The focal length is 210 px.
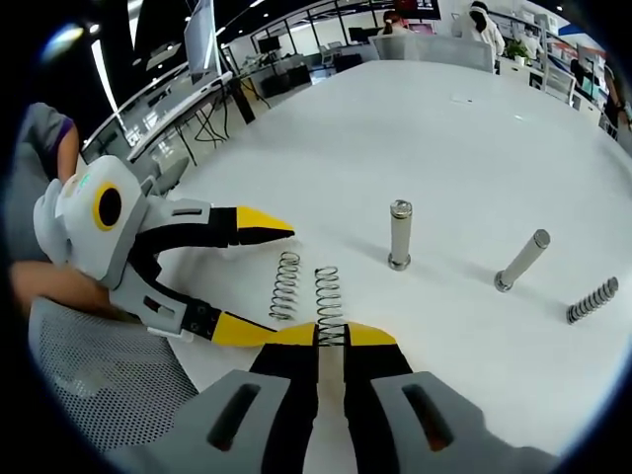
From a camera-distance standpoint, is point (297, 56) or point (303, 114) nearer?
point (303, 114)

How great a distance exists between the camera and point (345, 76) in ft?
1.947

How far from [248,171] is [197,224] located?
18.3 cm

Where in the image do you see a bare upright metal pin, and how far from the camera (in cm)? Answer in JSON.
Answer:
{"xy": [399, 235], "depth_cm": 11.6}

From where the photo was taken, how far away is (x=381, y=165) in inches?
8.67

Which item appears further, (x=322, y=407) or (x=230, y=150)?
(x=230, y=150)

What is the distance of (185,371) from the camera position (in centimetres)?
12.6

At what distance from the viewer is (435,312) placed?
0.380 ft

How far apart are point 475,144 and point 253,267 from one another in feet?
0.999

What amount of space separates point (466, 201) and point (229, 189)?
0.298m

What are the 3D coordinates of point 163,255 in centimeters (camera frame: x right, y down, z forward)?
(-23.3, 3.3, 23.6)

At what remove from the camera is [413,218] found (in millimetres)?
166

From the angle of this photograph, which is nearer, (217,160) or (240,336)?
(240,336)

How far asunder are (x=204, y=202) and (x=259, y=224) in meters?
0.051

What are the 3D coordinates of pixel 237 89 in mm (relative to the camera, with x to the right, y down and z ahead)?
(-258, -425, 474)

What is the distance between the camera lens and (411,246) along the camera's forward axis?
151 mm

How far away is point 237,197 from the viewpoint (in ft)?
0.849

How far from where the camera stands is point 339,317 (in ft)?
0.437
